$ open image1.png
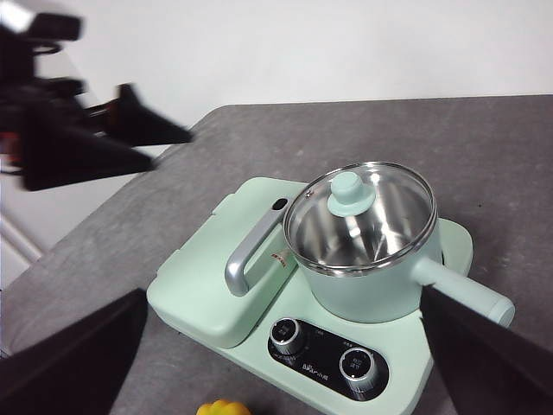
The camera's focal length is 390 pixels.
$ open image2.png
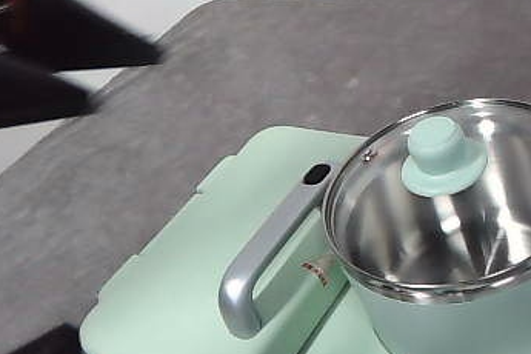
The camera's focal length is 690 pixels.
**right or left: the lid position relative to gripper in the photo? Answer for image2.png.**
Right.

